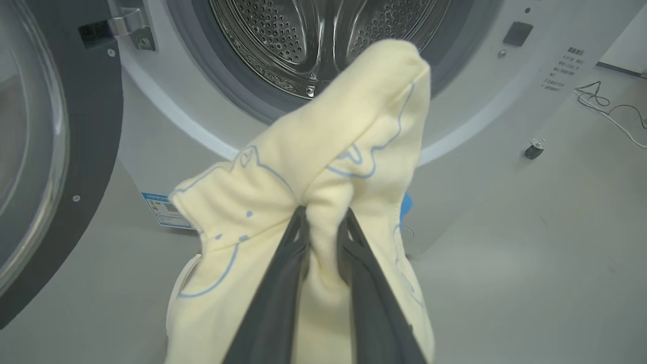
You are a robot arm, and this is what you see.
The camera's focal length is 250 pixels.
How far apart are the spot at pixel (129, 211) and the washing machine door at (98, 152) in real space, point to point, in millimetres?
about 390 mm
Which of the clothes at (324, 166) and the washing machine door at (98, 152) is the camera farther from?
the washing machine door
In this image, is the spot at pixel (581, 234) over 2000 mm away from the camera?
no
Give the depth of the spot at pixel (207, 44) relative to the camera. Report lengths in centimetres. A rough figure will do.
about 26 cm
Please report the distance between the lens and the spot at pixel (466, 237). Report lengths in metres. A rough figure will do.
about 0.61 m
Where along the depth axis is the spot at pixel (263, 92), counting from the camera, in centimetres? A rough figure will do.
about 31 cm
